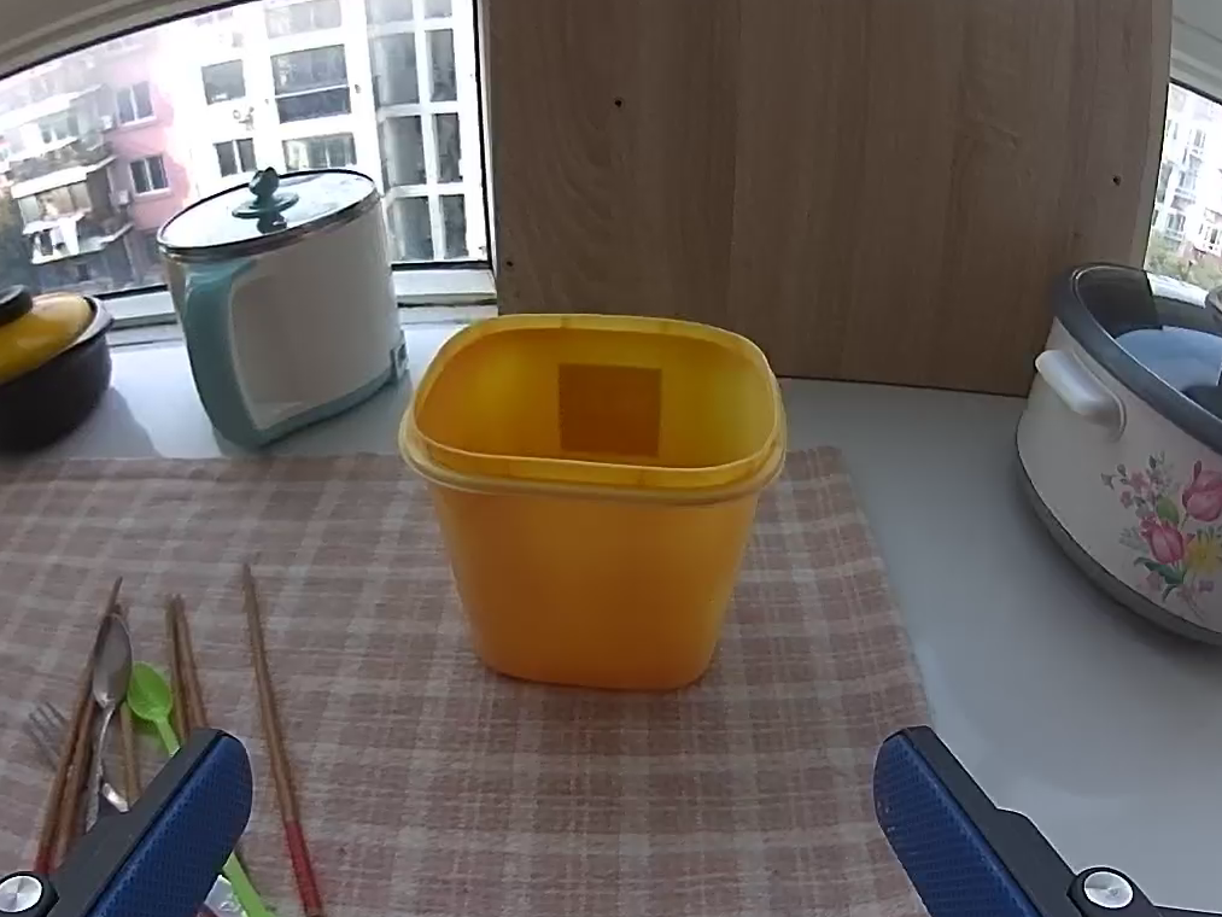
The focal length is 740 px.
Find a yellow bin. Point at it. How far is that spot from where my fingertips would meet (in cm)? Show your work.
Where the fingertips would meet: at (572, 722), depth ≈ 12.9 cm
Yellow bin: at (598, 519), depth ≈ 26.2 cm
Forward = object depth - fingertip depth = 26.2 - 12.9 = 13.3 cm
Right of the fingertips ≈ 1.0 cm
Down from the fingertips ≈ -3.6 cm
Straight-line distance = √(forward² + right² + down²) = √(13.3² + 1.0² + (-3.6)²) = 13.8 cm
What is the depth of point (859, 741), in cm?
31.9
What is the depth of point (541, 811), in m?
0.301
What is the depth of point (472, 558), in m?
0.293
